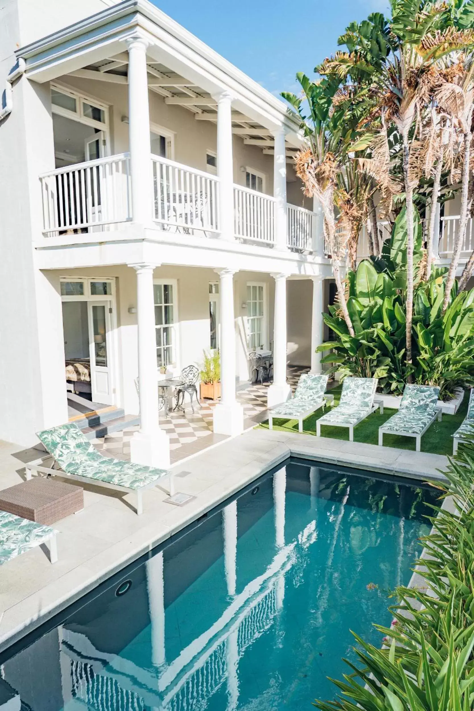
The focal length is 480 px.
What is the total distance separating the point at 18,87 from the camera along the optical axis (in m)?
8.73

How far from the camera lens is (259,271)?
38.1ft

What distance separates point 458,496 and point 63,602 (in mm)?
4351

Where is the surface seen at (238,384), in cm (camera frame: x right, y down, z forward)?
(5, 92, 1536)

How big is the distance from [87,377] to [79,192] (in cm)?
540

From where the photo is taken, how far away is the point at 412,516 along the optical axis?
23.0ft

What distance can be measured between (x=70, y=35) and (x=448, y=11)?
7.71 meters

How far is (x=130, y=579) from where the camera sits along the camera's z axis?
18.1ft

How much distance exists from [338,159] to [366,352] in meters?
4.80

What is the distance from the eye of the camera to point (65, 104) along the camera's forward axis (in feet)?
32.9

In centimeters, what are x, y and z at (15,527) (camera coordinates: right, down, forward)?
(-249, 194, 541)

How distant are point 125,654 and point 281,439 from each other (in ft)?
19.3

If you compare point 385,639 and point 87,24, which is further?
point 87,24

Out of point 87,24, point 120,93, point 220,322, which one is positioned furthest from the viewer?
point 220,322

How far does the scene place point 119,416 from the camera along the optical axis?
440 inches

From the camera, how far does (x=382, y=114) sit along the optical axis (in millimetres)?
10867

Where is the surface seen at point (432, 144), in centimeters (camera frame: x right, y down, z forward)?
(434, -470, 1069)

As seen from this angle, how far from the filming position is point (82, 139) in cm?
1227

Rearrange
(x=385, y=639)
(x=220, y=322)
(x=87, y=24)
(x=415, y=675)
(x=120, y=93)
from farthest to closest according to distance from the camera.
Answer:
(x=220, y=322)
(x=120, y=93)
(x=87, y=24)
(x=385, y=639)
(x=415, y=675)

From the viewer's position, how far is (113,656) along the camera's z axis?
4371 mm

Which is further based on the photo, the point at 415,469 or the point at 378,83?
the point at 378,83

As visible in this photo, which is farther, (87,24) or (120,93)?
(120,93)

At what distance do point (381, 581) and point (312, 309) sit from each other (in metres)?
13.5
